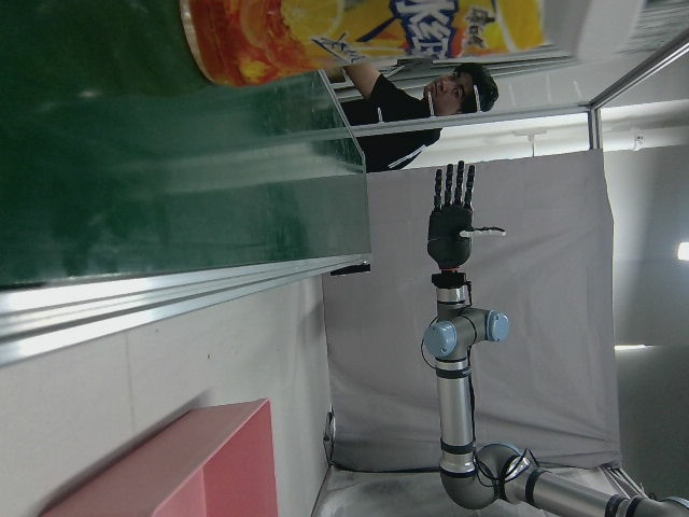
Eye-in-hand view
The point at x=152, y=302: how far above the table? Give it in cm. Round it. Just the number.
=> 0
